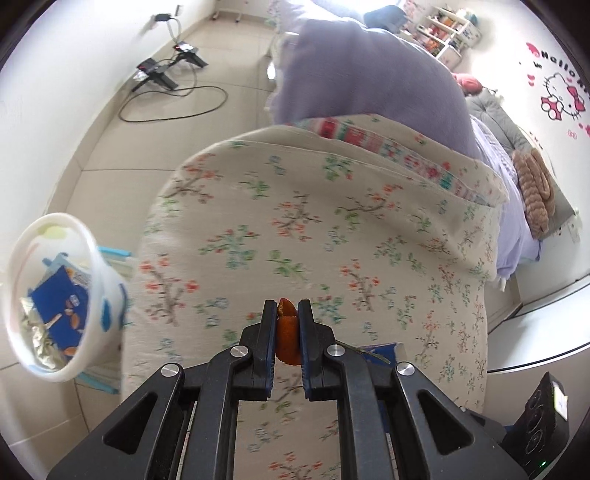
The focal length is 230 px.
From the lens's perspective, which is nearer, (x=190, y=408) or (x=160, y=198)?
(x=190, y=408)

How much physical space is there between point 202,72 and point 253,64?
1.184 feet

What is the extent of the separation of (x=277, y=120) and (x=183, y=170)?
0.401 ft

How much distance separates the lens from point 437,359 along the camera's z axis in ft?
0.858

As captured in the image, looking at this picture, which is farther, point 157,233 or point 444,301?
point 444,301

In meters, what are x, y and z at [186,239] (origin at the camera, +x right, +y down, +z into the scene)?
(-0.097, -0.009, 0.201)

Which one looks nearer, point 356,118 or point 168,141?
point 356,118

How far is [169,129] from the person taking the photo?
25.43 inches

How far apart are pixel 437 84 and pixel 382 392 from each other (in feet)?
0.925

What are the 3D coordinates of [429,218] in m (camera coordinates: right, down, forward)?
(0.179, -0.039, 0.246)

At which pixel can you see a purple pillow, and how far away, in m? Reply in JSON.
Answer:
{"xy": [369, 74], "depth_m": 0.161}

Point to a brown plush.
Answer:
[535, 188]

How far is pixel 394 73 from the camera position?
0.513 feet

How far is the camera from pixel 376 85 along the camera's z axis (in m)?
0.168

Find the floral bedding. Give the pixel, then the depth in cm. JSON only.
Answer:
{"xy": [332, 229], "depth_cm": 26.9}

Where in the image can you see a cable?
(195, 77)

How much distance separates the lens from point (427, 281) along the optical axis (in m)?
0.306

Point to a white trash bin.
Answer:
(55,295)

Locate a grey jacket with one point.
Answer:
[494, 115]

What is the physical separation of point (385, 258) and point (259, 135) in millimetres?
220

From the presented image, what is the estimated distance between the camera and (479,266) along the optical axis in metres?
0.304

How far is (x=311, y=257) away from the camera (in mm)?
246

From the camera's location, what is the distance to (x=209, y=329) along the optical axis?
0.180 m
